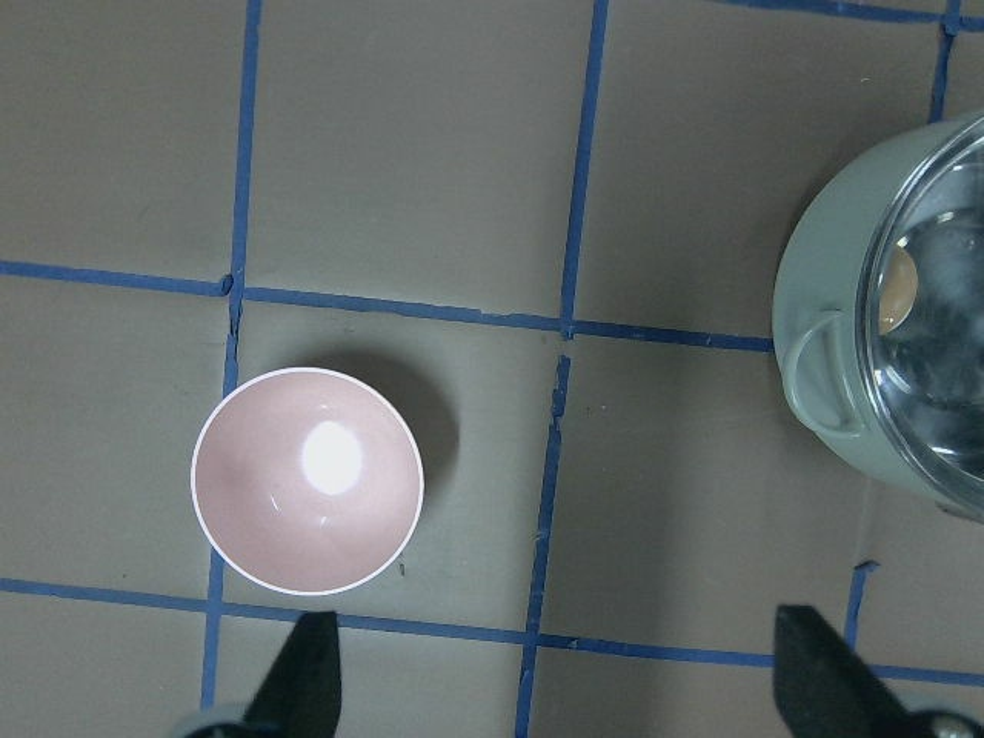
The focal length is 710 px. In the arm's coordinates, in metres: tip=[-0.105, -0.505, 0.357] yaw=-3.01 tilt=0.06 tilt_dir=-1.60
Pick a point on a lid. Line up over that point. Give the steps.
Lid: pixel (920, 291)
Where the gripper would land: (512, 424)
Error right in the picture ~ 0.270 m
Error up in the picture ~ 0.090 m
Picture right, in the arm's axes = (cos(yaw), sin(yaw)) = (cos(-3.01), sin(-3.01)) = (-0.991, -0.131)
Picture up, in the arm's axes = (-sin(yaw), cos(yaw)) = (0.131, -0.991)
Move = error right * picture right + error up * picture up = 0.270 * (-0.991, -0.131) + 0.090 * (0.131, -0.991) = (-0.256, -0.125) m
Goal = tip + move = (-0.105, -0.505) + (-0.256, -0.125) = (-0.361, -0.630) m
Distance to move = sqrt((-0.256)**2 + (-0.125)**2) = 0.285 m
Lined up before the move (within 0.02 m)? 0.285 >= 0.02, so no
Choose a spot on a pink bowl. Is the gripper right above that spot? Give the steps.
Pink bowl: pixel (305, 462)
Where the gripper would land: (512, 424)
Error right in the picture ~ -0.150 m
Error up in the picture ~ -0.023 m
Picture right, in the arm's axes = (cos(yaw), sin(yaw)) = (cos(-3.01), sin(-3.01)) = (-0.991, -0.131)
Picture up, in the arm's axes = (-sin(yaw), cos(yaw)) = (0.131, -0.991)
Move = error right * picture right + error up * picture up = -0.150 * (-0.991, -0.131) + (-0.023) * (0.131, -0.991) = (0.146, 0.042) m
Goal = tip + move = (-0.105, -0.505) + (0.146, 0.042) = (0.041, -0.463) m
Distance to move = sqrt(0.146**2 + 0.042**2) = 0.152 m
Lined up (within 0.02 m)? 0.152 >= 0.02, so no
